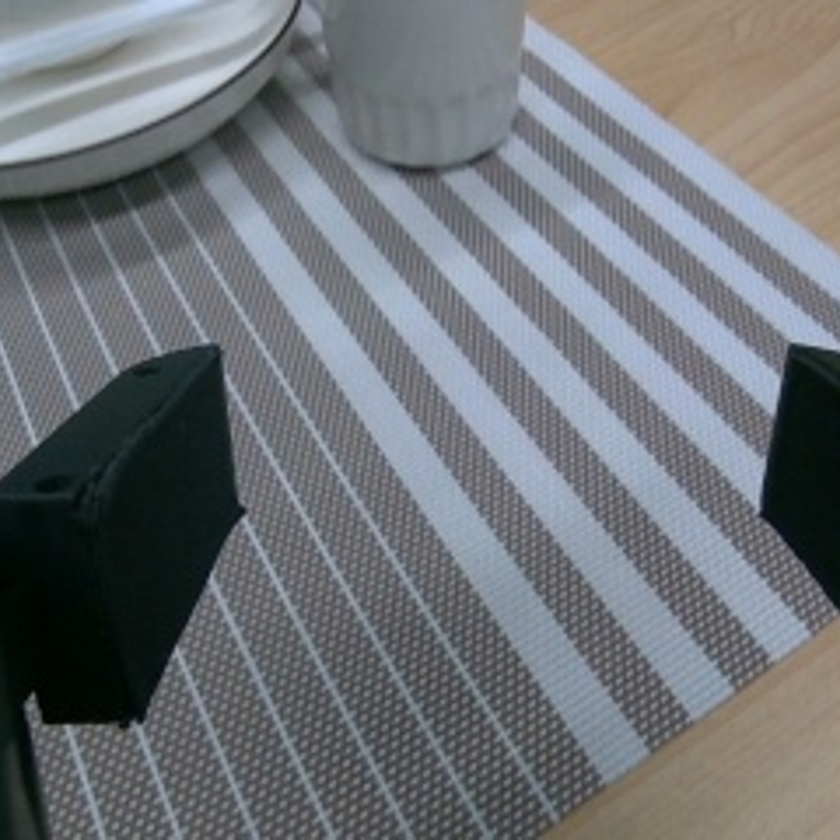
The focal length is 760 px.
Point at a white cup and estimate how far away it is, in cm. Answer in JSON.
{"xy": [425, 54], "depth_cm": 21.9}
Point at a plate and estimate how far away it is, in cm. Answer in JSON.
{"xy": [71, 127], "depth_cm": 26.2}
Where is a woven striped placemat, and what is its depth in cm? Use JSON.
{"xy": [509, 586], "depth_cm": 17.4}
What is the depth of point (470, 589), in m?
0.17
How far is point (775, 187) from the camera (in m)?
0.25
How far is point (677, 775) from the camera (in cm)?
15.2
